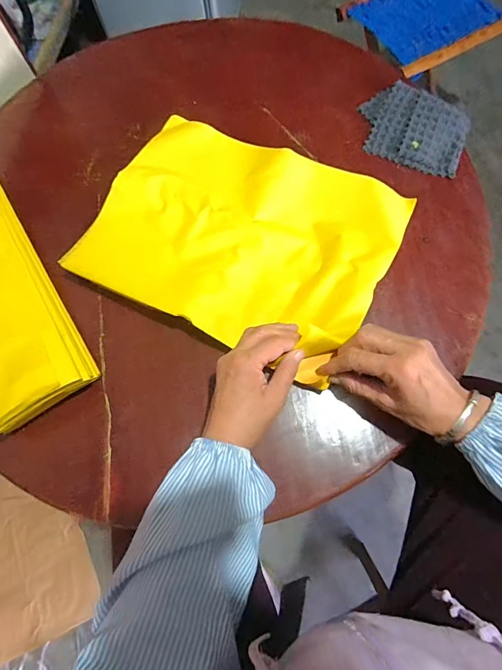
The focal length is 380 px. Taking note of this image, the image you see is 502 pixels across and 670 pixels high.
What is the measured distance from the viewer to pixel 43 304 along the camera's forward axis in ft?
1.400

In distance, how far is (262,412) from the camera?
13.85 inches

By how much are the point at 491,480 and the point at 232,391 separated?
237 mm

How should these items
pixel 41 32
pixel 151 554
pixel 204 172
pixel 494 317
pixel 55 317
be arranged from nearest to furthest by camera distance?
pixel 151 554 → pixel 55 317 → pixel 204 172 → pixel 494 317 → pixel 41 32

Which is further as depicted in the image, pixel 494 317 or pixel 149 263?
pixel 494 317

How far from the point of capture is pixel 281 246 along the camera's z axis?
1.499 ft

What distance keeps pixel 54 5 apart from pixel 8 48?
2.203 ft

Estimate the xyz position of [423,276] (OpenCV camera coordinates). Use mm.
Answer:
(212, -72, 462)

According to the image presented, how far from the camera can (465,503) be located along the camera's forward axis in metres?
0.367

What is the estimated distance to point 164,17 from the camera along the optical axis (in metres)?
1.099

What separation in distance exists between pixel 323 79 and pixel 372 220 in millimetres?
270

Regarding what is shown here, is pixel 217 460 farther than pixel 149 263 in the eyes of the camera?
No

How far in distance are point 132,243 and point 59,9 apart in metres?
1.176

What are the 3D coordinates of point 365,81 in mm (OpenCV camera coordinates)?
(168, -370, 550)

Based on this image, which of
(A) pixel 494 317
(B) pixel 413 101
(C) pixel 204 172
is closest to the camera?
(C) pixel 204 172

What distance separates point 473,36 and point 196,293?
95.4 cm

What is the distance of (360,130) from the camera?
0.531 metres

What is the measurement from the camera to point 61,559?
2.752 ft

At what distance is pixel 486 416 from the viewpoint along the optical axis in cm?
33.7

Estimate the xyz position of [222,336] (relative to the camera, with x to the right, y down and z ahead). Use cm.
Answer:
(-3.2, 0.1, 41.3)

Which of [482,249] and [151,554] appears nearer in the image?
[151,554]

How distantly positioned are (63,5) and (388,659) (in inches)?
63.98

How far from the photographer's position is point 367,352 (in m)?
0.361
